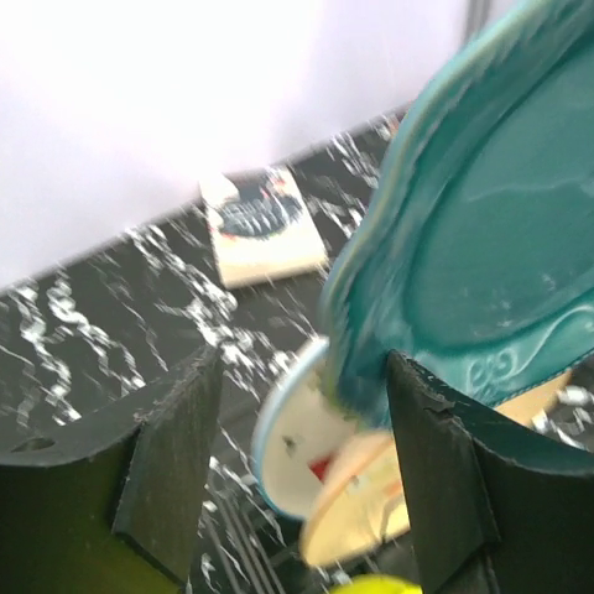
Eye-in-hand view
How far are you from the teal plate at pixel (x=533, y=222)? Measure from the fingertips. Tell me briefly. -> The gap is 8.6 cm.
